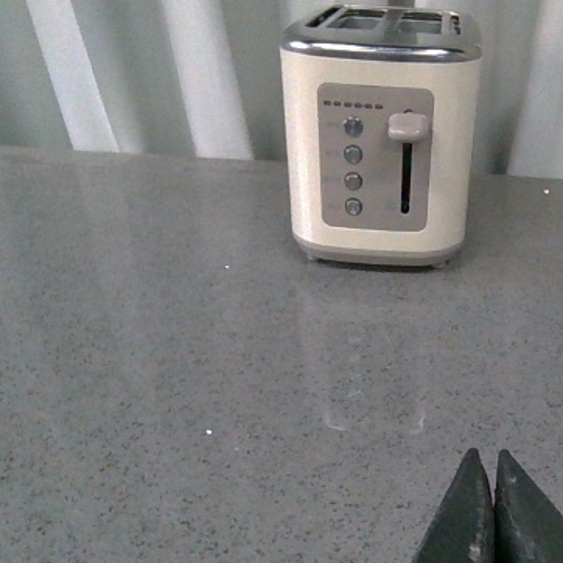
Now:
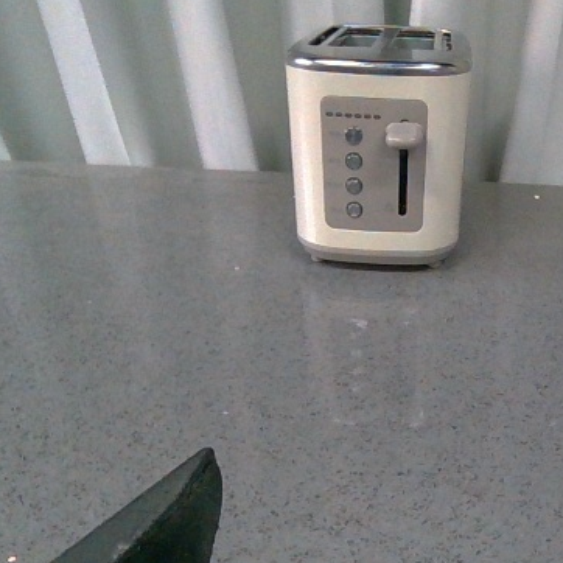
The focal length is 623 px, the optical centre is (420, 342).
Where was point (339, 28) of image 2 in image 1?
[339, 9]
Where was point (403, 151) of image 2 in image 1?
[407, 144]
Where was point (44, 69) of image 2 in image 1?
[27, 48]
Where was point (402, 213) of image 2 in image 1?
[404, 211]
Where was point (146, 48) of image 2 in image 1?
[135, 28]
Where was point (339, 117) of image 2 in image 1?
[338, 106]
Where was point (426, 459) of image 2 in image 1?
[429, 489]
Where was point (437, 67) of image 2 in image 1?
[445, 53]
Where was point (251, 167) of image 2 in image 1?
[245, 155]
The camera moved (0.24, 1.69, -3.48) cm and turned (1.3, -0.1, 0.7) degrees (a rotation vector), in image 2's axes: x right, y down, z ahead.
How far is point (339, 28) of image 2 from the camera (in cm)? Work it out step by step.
In image 1: (339, 9)
Lens distortion: small
Corrected for the turn = (339, 9) rotated by (-1.3, 0.1, -0.7) degrees = (337, 28)
Parallax in x = 337 - 339 = -2 px, too small to triangulate
Depth by eye: about 63.3 cm
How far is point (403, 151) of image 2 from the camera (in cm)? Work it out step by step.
In image 1: (407, 144)
Lens distortion: small
Corrected for the turn = (407, 144) rotated by (-1.3, 0.1, -0.7) degrees = (406, 160)
Parallax in y = 160 - 151 = 9 px, too small to triangulate
Depth by eye: about 49.4 cm
